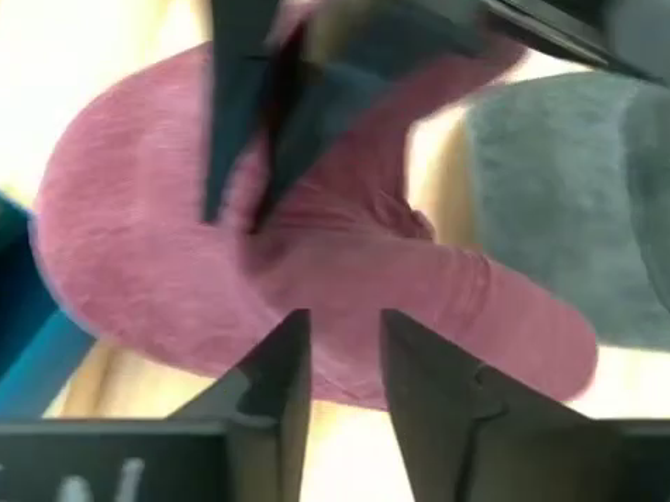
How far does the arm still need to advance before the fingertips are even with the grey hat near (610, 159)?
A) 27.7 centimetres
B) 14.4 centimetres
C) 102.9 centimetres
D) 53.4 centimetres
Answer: B)
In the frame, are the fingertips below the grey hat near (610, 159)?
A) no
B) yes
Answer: B)
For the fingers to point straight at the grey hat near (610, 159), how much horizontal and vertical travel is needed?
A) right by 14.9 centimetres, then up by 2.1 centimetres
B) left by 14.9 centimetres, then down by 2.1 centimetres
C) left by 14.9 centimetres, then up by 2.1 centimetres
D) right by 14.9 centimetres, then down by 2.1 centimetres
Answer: A)
